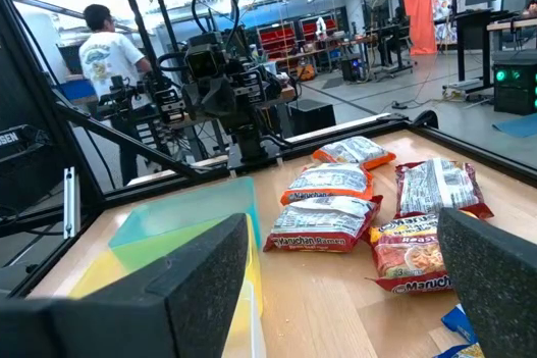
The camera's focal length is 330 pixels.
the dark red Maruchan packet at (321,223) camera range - 40.1 cm
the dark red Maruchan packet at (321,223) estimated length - 12.2 cm
